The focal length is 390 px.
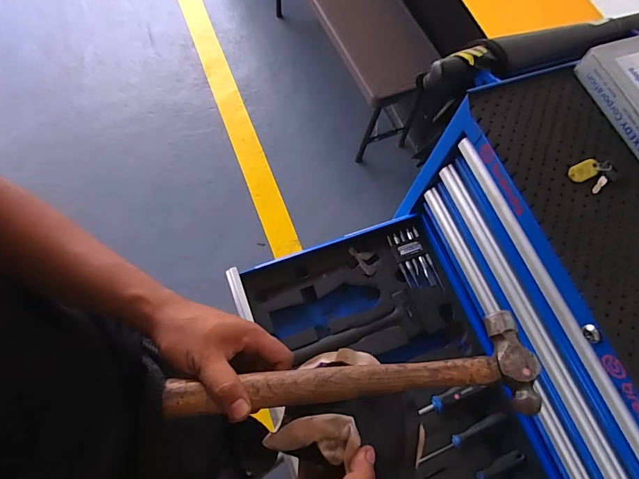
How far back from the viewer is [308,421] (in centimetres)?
38.1

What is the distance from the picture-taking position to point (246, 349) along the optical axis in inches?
14.35

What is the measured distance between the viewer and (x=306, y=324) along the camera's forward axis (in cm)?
74.4

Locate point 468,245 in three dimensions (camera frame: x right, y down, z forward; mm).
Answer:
(266, 11, 697)

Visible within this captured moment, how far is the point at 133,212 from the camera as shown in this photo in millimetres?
1528

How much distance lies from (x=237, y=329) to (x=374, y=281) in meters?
0.432

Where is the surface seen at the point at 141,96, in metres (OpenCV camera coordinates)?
(-0.738, -0.591, 1.644)

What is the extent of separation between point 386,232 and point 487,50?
0.356m

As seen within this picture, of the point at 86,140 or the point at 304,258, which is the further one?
the point at 86,140

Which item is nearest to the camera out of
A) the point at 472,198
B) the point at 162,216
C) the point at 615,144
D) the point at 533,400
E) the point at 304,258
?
the point at 533,400

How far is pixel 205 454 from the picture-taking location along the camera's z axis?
0.453 m

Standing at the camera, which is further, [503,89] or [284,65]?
[284,65]

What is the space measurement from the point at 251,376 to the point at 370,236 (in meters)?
0.474

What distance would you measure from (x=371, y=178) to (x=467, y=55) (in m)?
1.015

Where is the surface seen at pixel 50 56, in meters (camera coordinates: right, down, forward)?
(-1.129, -0.768, 1.673)

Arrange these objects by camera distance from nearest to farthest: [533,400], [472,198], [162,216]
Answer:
1. [533,400]
2. [472,198]
3. [162,216]

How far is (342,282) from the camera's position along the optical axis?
2.469 feet

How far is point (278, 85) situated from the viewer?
5.550 ft

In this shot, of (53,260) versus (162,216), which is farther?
(162,216)

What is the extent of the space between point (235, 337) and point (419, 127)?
135.0 centimetres

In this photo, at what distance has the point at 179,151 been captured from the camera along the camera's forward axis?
157.2 cm

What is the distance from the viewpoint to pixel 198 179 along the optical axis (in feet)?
5.033

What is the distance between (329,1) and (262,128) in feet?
1.801
